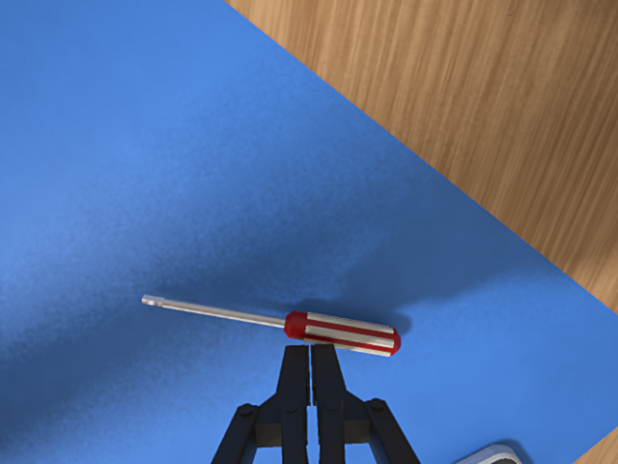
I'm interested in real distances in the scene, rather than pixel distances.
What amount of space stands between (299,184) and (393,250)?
0.054m

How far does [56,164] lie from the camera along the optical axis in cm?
13.7

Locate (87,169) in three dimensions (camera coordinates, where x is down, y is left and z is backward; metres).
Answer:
(-0.028, 0.098, -0.137)

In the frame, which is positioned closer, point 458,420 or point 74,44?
point 74,44

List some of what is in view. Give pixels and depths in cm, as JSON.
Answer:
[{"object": "screwdriver", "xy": [304, 326], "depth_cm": 14.3}]

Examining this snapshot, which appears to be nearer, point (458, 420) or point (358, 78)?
point (358, 78)

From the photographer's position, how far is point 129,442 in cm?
17.7

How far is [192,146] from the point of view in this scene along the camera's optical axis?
0.442ft

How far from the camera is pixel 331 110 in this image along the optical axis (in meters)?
0.131

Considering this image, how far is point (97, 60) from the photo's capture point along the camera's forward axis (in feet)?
0.413

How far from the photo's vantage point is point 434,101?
0.426 ft

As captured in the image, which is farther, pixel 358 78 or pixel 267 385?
pixel 267 385

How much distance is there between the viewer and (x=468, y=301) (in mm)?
153

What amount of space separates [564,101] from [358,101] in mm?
86

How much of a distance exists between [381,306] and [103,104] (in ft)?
0.507

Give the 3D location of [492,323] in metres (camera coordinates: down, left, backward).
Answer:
(0.046, -0.093, -0.156)

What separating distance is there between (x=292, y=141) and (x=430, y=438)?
0.179m

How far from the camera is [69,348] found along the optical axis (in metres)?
0.161
